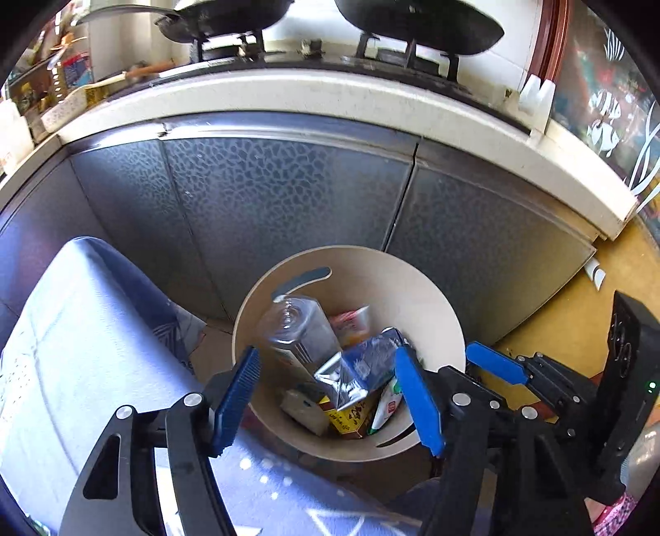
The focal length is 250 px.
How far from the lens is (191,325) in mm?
386

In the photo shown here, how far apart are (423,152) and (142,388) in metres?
0.35

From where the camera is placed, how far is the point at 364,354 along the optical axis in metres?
0.23

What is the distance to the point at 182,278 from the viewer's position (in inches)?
23.99

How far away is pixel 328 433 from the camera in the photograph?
23.1cm

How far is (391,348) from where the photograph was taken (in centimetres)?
25.8

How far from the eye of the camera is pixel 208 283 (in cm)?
59.5

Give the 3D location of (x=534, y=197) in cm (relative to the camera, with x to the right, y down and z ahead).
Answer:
(27.3, -11.2, 23.2)

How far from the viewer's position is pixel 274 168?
31.0cm

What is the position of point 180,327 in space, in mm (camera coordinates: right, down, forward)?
(-242, 74, 367)

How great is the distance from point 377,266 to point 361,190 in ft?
0.35

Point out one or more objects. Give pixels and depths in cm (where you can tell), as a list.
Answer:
- blue-grey patterned cloth (83, 351)
- yellow pack (349, 419): 23.5 cm
- beige round bin (437, 313): 24.8 cm
- clear plastic bottle (297, 326)
- blue carton (371, 355): 23.8 cm
- pale counter (330, 95): 20.5 cm

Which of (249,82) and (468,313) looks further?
(468,313)

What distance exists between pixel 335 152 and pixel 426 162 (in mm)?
110

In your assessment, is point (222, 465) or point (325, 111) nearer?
point (222, 465)

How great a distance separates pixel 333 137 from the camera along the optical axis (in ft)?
0.85

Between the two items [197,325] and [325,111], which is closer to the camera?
[325,111]

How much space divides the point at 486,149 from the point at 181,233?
54.0 cm
